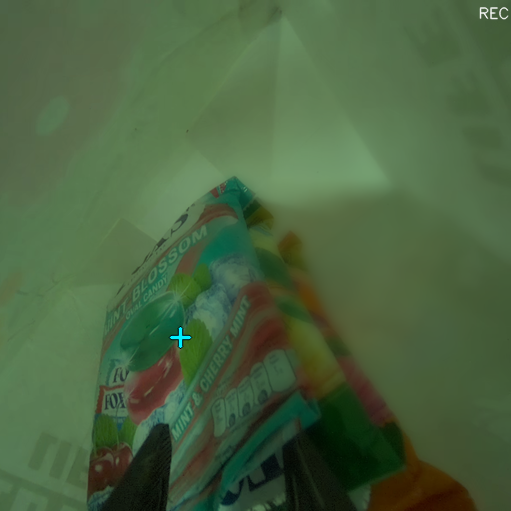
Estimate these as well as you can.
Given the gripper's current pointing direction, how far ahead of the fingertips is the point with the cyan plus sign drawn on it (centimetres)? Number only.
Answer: 5.0
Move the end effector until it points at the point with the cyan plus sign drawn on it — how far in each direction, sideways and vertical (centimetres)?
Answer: left 2.0 and up 0.0
